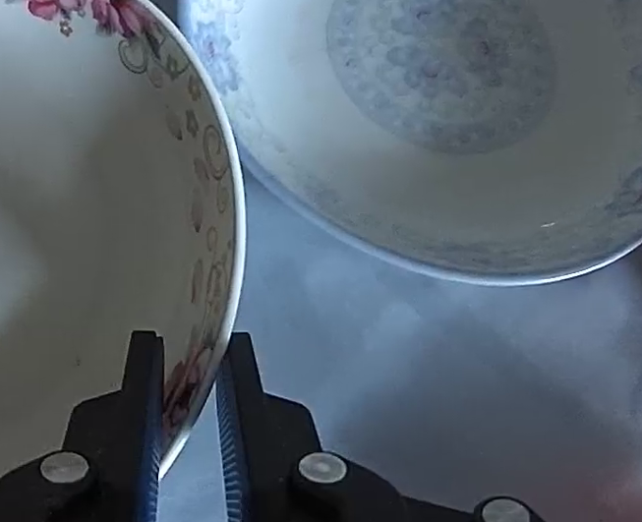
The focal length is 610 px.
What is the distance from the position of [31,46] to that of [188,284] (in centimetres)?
8.4

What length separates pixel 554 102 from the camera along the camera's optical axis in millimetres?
193

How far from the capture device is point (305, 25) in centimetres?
19.4

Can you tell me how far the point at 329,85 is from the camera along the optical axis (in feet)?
0.62

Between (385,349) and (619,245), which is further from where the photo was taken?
(385,349)

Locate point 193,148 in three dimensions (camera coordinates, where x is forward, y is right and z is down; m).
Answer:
(0.133, -0.029, -0.025)

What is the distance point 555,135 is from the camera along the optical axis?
0.619 feet

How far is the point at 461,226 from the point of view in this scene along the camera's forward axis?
174 mm

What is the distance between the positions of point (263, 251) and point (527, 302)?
8.2cm

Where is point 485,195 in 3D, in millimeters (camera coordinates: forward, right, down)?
(180, 51, -19)

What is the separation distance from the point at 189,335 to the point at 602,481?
132 millimetres

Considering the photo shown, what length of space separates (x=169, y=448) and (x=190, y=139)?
6.8 centimetres

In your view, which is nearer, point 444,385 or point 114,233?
point 114,233

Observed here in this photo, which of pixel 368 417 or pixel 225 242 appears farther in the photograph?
pixel 368 417

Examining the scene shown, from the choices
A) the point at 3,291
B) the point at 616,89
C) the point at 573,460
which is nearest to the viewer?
the point at 3,291

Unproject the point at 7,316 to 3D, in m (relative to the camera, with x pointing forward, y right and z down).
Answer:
(0.142, -0.081, 0.016)

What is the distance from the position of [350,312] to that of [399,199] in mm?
36

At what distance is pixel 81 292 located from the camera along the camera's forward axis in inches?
5.65

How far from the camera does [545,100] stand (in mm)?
193

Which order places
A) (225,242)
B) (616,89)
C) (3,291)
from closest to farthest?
1. (225,242)
2. (3,291)
3. (616,89)

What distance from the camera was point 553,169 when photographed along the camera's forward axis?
18.4 cm

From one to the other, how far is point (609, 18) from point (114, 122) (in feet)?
0.59

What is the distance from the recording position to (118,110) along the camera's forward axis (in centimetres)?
14.4
